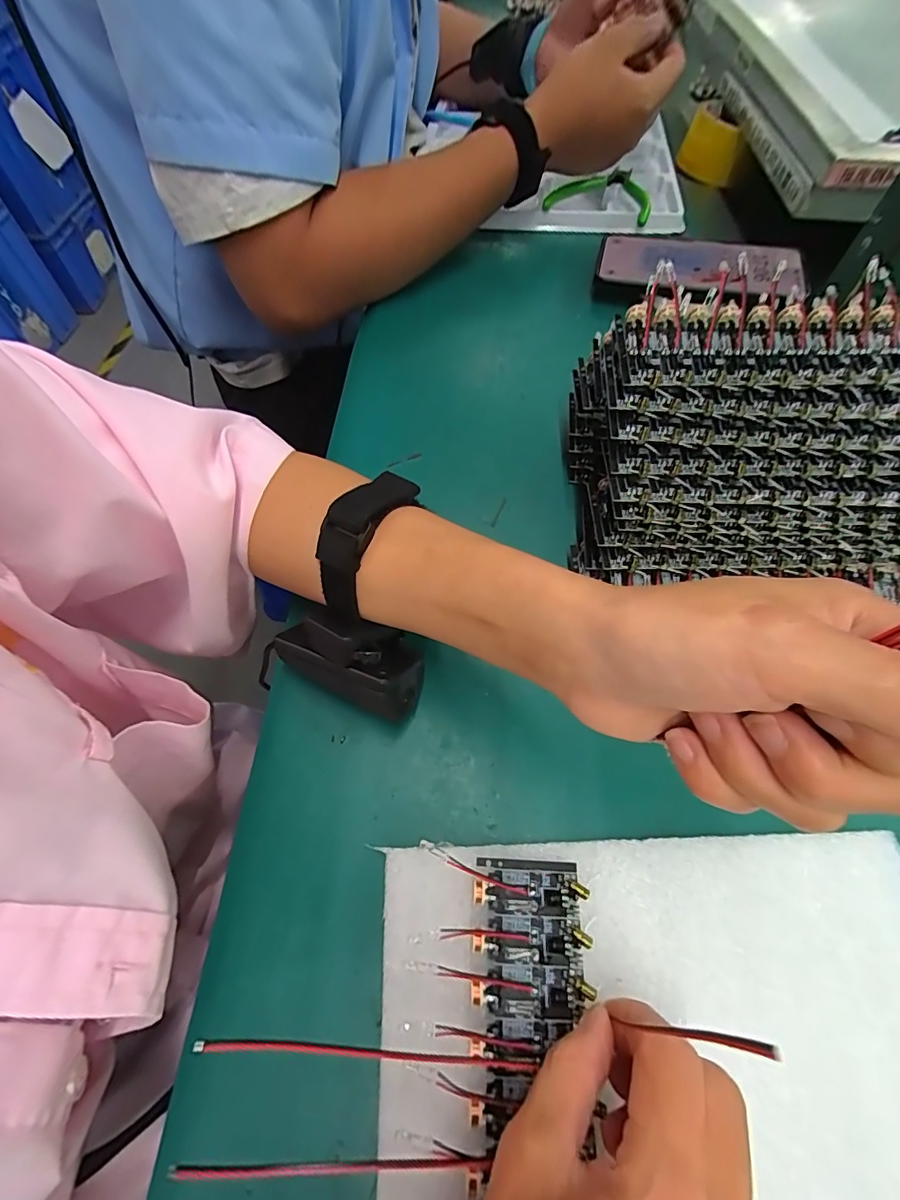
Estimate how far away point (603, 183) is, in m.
0.455
